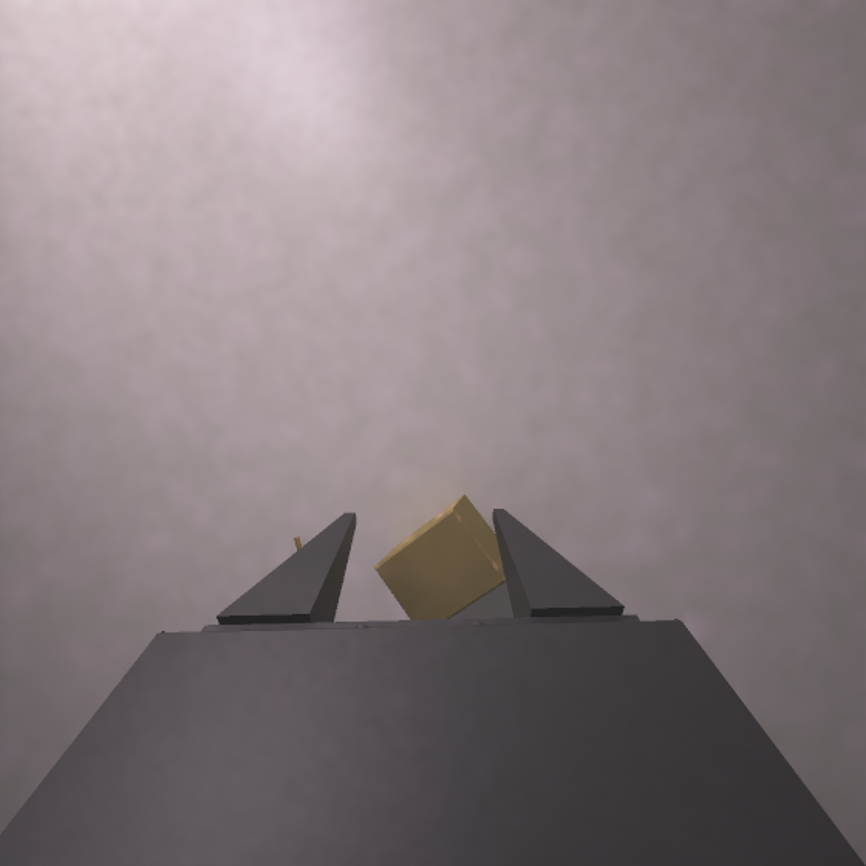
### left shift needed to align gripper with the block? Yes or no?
no

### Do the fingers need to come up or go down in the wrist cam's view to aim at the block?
down

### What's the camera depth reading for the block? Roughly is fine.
18 cm

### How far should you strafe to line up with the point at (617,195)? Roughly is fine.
10 cm right

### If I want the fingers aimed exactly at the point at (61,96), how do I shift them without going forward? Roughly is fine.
30 cm left, 25 cm up

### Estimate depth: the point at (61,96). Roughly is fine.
29 cm

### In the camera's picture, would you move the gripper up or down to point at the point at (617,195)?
up

